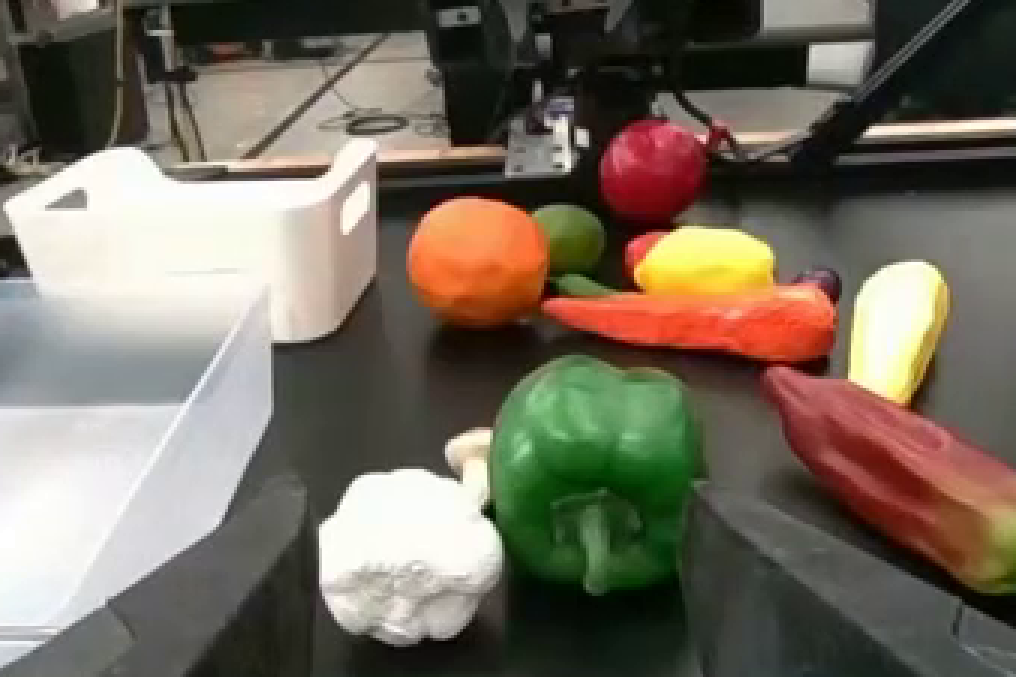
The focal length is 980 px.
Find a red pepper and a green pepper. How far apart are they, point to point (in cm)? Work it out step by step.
Red pepper: pixel (942, 497), depth ≈ 32.0 cm
Green pepper: pixel (596, 473), depth ≈ 30.5 cm
Difference across the image ≈ 11.8 cm
Depth difference = 32.0 − 30.5 = 1.5 cm
Straight-line distance = √(difference across the image² + depth difference²) = √(11.8² + 1.5²) = 11.9 cm
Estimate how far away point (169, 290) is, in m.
0.469
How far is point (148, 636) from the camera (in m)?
0.069
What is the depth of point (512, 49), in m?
0.515
